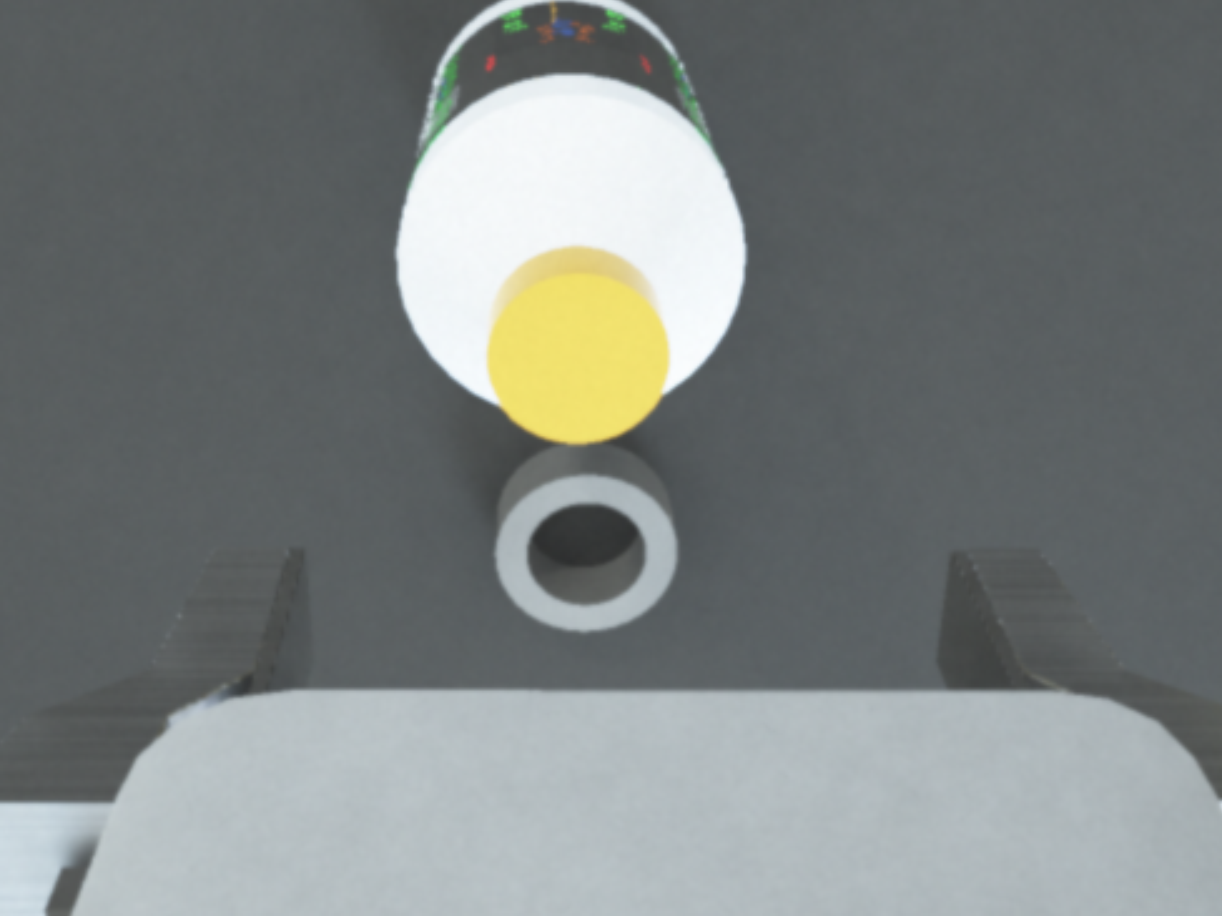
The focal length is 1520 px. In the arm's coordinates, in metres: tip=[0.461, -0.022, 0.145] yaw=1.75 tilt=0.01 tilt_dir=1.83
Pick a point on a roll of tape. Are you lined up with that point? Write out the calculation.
Roll of tape: at (585, 585)
Where the gripper would land: (601, 355)
Offset right in the image ≈ 0.005 m
Offset up in the image ≈ -0.130 m
Image right, in the arm's axes = (cos(yaw), sin(yaw)) = (cos(1.75), sin(1.75)) = (-0.178, 0.984)
Image up, in the arm's axes = (-sin(yaw), cos(yaw)) = (-0.984, -0.178)
Move = offset right × image right + offset up × image up = 0.005 × (-0.178, 0.984) + (-0.130) × (-0.984, -0.178) = (0.127, 0.028) m
Goal = tip + move = (0.461, -0.022) + (0.127, 0.028) = (0.588, 0.006) m
Length of the move = √(0.127² + 0.028²) = 0.130 m
Lined up (within 0.02 m)? 0.130 ≥ 0.02, so no
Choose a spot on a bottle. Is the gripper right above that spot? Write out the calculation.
Bottle: at (568, 217)
Where the gripper would land: (601, 355)
Offset right in the image ≈ -0.005 m
Offset up in the image ≈ 0.016 m
Image right, in the arm's axes = (cos(yaw), sin(yaw)) = (cos(1.75), sin(1.75)) = (-0.178, 0.984)
Image up, in the arm's axes = (-sin(yaw), cos(yaw)) = (-0.984, -0.178)
Move = offset right × image right + offset up × image up = -0.005 × (-0.178, 0.984) + 0.016 × (-0.984, -0.178) = (-0.015, -0.008) m
Goal = tip + move = (0.461, -0.022) + (-0.015, -0.008) = (0.446, -0.030) m
Length of the move = √((-0.015)² + (-0.008)²) = 0.017 m
Lined up (within 0.02 m)? 0.017 < 0.02, so yes
